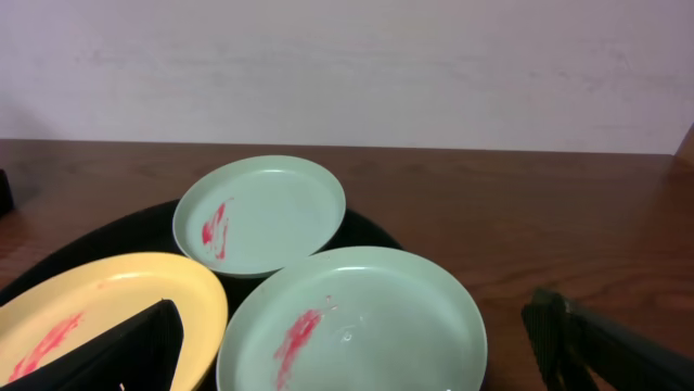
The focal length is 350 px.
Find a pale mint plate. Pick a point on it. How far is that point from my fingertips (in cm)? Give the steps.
Where the fingertips would meet: at (343, 323), depth ≈ 9.5 cm
Pale mint plate: at (360, 322), depth ≈ 28.1 cm
Forward = object depth - fingertip depth = 28.1 - 9.5 = 18.6 cm
Right of the fingertips ≈ 1.4 cm
Down from the fingertips ≈ 6.7 cm
Distance = sqrt(forward^2 + right^2 + down^2) = sqrt(18.6^2 + 1.4^2 + 6.7^2) = 19.8 cm
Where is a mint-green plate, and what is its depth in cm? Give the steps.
Position in the image: (258, 215)
Edges: (180, 248), (337, 180)
Span in pixels = sqrt((337 - 180)^2 + (248 - 180)^2) = 171 px
Real span ≈ 17.6 cm
Depth = focal length * real span / span in pixels = 350 * 17.6 / 171 = 36.0 cm
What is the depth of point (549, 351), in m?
0.085
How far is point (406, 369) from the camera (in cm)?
24.6
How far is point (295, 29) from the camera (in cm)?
52.2
